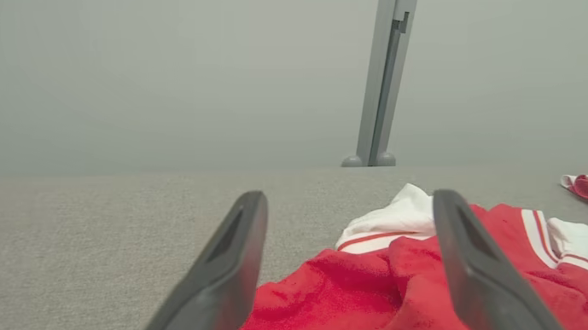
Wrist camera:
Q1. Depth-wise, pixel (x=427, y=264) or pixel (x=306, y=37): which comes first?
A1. pixel (x=427, y=264)

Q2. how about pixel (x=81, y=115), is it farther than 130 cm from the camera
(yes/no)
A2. no

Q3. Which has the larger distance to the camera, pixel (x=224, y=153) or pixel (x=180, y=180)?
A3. pixel (x=224, y=153)

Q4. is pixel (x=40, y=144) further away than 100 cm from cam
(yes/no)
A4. no

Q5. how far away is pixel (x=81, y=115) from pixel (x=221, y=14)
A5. 24.6 cm

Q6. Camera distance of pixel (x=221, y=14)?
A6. 61.3 cm

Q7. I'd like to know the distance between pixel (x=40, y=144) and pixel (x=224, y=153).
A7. 25.8 cm

